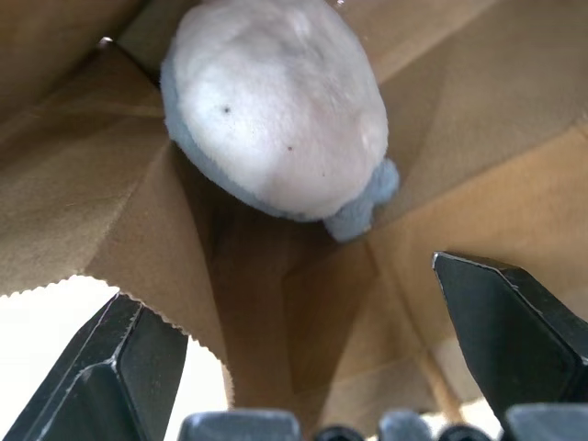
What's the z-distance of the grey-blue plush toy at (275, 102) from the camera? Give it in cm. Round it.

9 centimetres

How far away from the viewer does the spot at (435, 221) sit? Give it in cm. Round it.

11 centimetres

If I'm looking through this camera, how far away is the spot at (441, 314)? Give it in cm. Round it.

10 centimetres

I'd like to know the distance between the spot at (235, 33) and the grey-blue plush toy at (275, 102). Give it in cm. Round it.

2 centimetres

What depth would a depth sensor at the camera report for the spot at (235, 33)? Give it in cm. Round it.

10 centimetres

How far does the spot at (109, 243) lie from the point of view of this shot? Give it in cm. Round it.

7 centimetres

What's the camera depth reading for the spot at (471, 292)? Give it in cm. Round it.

9 centimetres

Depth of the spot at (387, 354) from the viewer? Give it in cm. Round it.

10 centimetres

